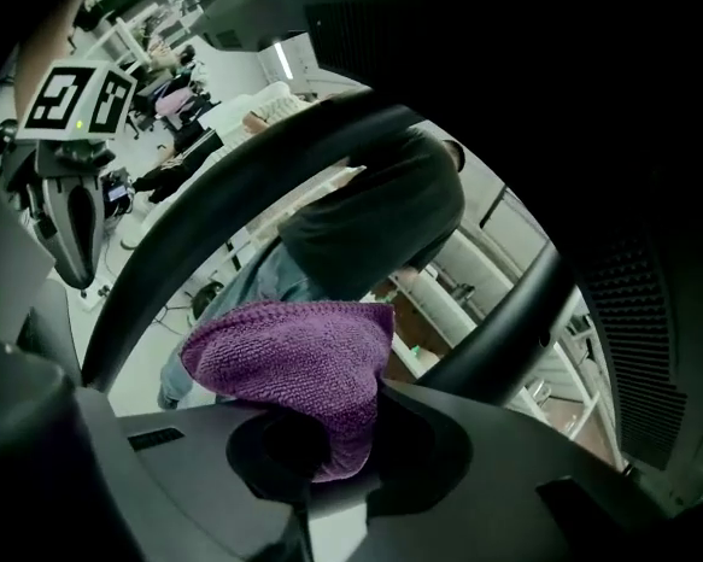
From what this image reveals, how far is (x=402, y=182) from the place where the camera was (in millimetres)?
477

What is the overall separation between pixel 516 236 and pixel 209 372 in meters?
2.163

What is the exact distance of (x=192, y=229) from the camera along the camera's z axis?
100 mm

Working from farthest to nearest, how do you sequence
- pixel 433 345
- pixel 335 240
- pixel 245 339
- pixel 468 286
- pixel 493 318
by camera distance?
pixel 433 345
pixel 468 286
pixel 335 240
pixel 493 318
pixel 245 339

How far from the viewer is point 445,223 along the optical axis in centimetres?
56.3

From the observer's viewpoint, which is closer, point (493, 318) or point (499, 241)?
point (493, 318)

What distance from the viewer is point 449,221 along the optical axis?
566 mm

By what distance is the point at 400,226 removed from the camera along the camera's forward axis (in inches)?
19.98

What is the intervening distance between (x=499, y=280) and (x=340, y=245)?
1204 mm

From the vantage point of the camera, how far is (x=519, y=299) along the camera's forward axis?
0.104 m

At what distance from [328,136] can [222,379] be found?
0.157 m

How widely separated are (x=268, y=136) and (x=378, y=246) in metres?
0.443

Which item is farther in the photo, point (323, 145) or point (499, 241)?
point (499, 241)

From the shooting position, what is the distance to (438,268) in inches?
68.94

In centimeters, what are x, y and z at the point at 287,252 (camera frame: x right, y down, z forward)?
(-18.4, -8.2, 51.0)

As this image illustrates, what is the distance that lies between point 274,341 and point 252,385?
0.068 feet

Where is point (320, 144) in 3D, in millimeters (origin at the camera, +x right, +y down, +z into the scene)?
(-22, -95, 110)

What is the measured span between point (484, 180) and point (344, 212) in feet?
6.532

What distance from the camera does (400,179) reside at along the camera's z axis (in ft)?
1.561

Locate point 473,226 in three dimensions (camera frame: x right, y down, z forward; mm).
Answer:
(1344, -621, 1757)

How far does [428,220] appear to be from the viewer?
524 mm

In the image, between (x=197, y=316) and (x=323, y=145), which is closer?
(x=323, y=145)

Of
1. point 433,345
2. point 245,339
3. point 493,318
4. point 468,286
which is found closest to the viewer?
point 245,339
